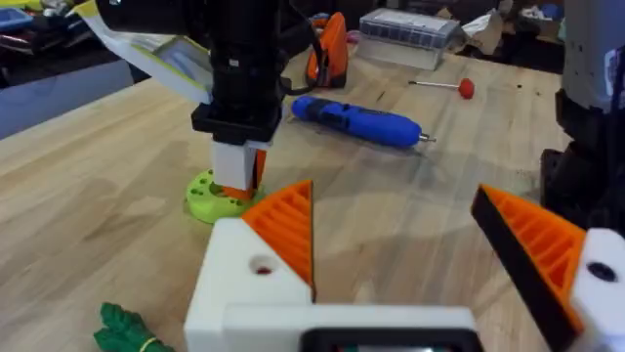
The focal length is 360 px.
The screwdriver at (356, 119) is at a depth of 0.528 m.
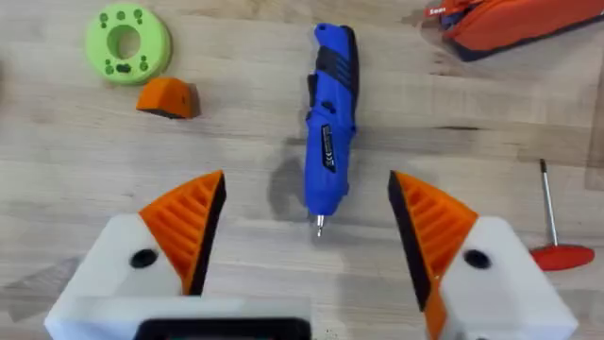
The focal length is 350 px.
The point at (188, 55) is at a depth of 0.395 m.
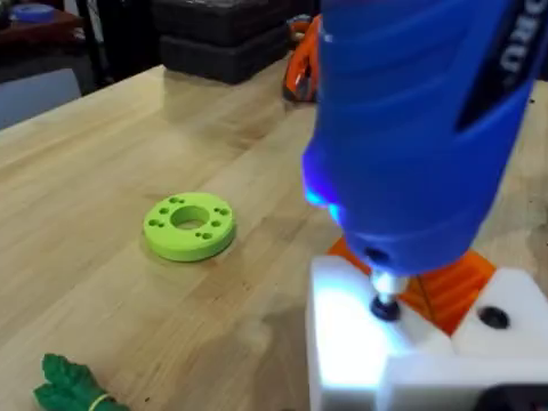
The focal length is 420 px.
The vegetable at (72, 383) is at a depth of 0.271 m.
